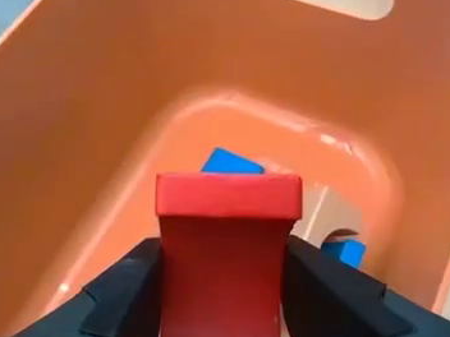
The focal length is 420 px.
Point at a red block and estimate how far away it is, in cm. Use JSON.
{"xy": [226, 213], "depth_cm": 8.4}
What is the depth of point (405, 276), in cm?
17.5
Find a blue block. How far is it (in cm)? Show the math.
Position in the image: (347, 250)
Edges: (332, 242), (361, 257)
Span in pixels = sqrt((361 - 332)^2 + (257 - 242)^2) = 33 px
True span: about 1.5 cm
Distance = focal length * true span / span in pixels = 420 * 1.5 / 33 = 19.1 cm
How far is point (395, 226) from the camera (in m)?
0.221
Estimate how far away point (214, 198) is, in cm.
8.4
